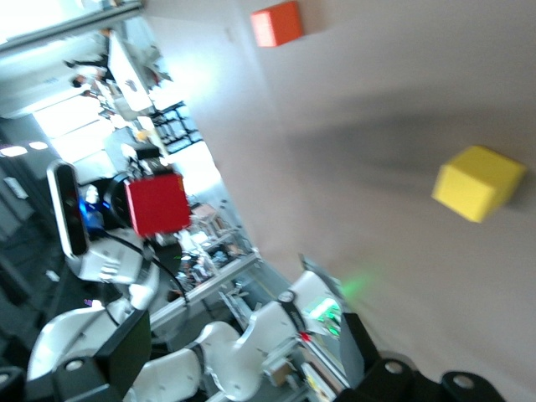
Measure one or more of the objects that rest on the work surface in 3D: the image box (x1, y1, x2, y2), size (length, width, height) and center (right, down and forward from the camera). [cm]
- yellow cube: [432, 146, 527, 223], [5.7, 4.3, 5.3], [21.0, -2.0, 32.0] cm

